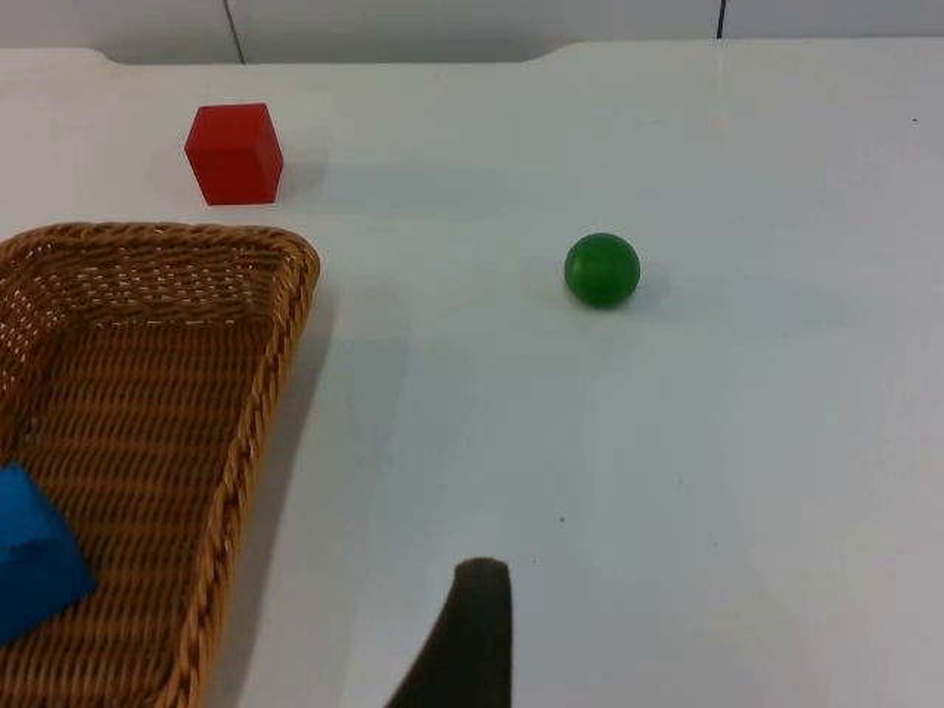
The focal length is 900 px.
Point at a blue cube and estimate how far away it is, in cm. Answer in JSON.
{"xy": [44, 571], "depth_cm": 39.3}
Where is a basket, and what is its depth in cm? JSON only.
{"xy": [149, 335], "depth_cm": 53.3}
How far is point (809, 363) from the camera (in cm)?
50.0
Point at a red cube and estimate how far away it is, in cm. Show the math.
Location: (230, 148)
Edge pixels: (231, 104), (235, 202)
Size in the image = √((235 − 231)² + (202 − 104)²) = 98 px
Physical size ≈ 6.6 cm
Depth = focal length × physical size / size in the image = 900 × 6.6 / 98 = 60.6 cm
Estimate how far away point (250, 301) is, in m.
0.53
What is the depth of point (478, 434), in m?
0.49
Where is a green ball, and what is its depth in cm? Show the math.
Location: (601, 266)
Edge pixels: (565, 270), (639, 270)
Size in the image = 639 − 565 = 74 px
Physical size ≈ 4.2 cm
Depth = focal length × physical size / size in the image = 900 × 4.2 / 74 = 51.1 cm
